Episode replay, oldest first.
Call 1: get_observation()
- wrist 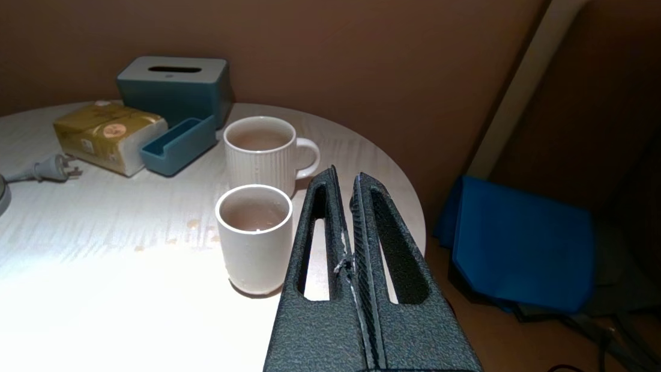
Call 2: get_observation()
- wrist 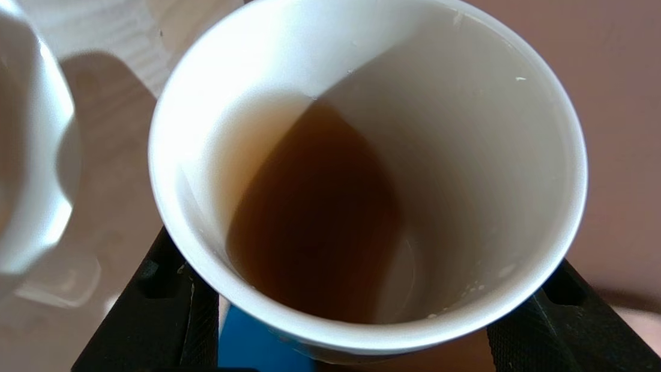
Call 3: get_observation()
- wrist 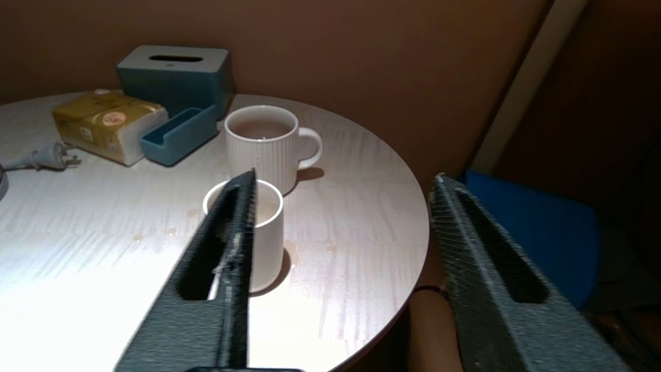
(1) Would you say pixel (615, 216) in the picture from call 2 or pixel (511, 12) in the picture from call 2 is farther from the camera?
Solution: pixel (615, 216) in the picture from call 2
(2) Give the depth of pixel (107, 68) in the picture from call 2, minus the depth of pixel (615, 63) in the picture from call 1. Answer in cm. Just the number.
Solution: -47.7
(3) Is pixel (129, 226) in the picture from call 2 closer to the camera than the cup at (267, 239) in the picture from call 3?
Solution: yes
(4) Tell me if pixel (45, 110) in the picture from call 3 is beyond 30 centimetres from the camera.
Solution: yes
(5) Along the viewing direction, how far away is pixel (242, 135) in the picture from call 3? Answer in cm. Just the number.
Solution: 52.8
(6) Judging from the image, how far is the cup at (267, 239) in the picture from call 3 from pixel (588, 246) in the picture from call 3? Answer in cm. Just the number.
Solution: 75.1
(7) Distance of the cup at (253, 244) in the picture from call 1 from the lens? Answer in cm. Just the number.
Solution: 34.5
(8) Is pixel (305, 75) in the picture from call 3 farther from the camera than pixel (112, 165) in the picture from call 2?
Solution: yes
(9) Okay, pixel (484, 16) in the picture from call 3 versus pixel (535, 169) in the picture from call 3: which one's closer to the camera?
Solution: pixel (484, 16) in the picture from call 3
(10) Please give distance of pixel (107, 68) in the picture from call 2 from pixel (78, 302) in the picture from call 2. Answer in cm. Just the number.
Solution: 12.8
